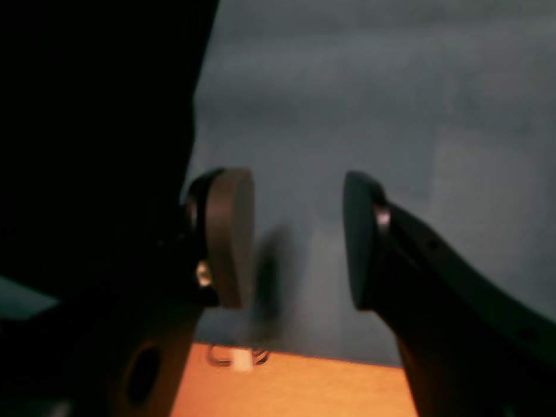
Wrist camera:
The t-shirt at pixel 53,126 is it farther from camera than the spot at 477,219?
yes
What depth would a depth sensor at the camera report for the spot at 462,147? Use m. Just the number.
0.151
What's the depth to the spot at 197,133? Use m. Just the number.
0.178
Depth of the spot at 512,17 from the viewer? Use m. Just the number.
0.142
